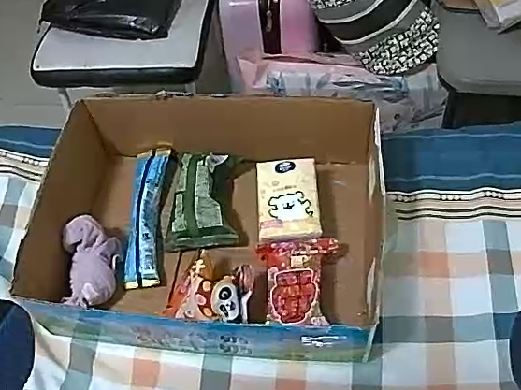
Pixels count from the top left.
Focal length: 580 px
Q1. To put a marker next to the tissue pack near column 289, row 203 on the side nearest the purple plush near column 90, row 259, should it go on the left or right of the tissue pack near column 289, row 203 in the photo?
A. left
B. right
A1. A. left

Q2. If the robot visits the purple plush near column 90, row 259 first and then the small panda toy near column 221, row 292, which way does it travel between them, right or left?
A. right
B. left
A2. A. right

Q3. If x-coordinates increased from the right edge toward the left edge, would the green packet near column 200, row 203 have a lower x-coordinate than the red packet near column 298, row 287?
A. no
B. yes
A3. A. no

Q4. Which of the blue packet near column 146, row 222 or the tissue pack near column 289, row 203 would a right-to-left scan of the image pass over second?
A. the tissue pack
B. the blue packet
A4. B. the blue packet

